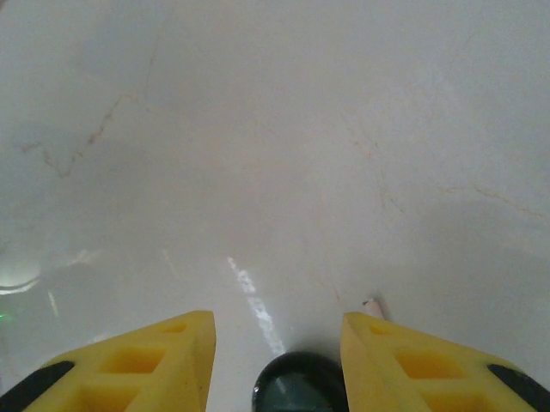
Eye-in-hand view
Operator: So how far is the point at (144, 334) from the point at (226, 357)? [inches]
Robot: ~4.5 in
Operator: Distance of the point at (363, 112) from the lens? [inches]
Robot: ~5.9 in
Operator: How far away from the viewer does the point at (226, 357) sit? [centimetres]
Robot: ~17.8 cm
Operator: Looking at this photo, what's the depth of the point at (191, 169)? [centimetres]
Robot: ~19.6 cm
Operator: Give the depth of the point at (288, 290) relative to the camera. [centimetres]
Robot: ~16.3 cm
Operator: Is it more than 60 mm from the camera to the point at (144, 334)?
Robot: yes
